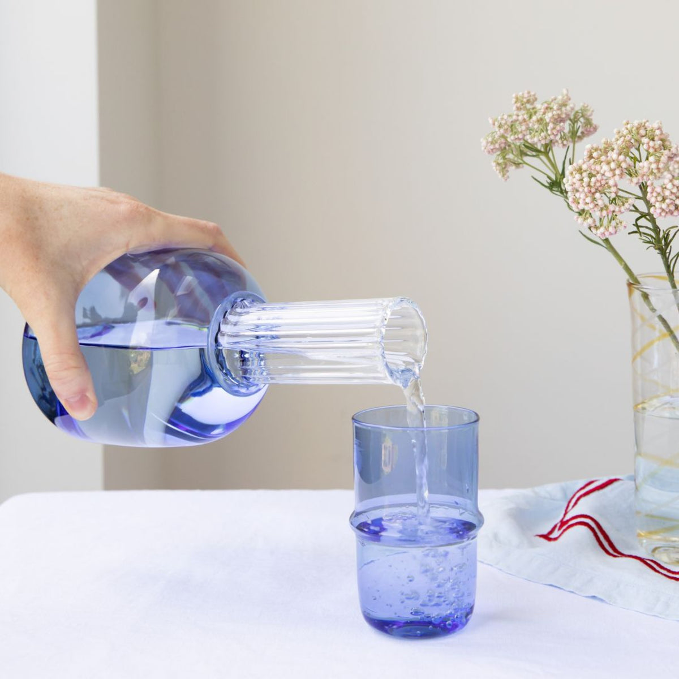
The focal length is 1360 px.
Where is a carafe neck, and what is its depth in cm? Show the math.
Location: (319, 342)
Edges: (215, 346), (425, 340)
Size in pixels = sqrt((425 - 215)^2 + (346 - 340)^2) = 210 px
True size: about 10.8 cm
Distance from the camera = focal length * true size / size in pixels = 1360 * 10.8 / 210 = 69.9 cm
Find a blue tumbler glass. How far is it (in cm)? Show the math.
Location: (408, 537)
Edges: (404, 407), (417, 635)
Size in pixels = sqrt((417 - 404)^2 + (635 - 407)^2) = 228 px
True size: about 11.5 cm
Distance from the camera = focal length * true size / size in pixels = 1360 * 11.5 / 228 = 68.6 cm
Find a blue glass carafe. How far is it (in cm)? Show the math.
Location: (213, 349)
Edges: (26, 362), (425, 330)
Size in pixels = sqrt((425 - 26)^2 + (362 - 330)^2) = 400 px
True size: about 21.4 cm
Distance from the camera = focal length * true size / size in pixels = 1360 * 21.4 / 400 = 72.8 cm
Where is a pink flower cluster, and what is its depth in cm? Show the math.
Location: (535, 129)
Edges: (483, 149), (589, 107)
Size in pixels = sqrt((589 - 483)^2 + (149 - 107)^2) = 114 px
True size: about 6.9 cm
Distance from the camera = focal length * true size / size in pixels = 1360 * 6.9 / 114 = 82.3 cm
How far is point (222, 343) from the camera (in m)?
0.72
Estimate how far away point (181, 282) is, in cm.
73.2
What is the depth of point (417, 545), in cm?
67.6
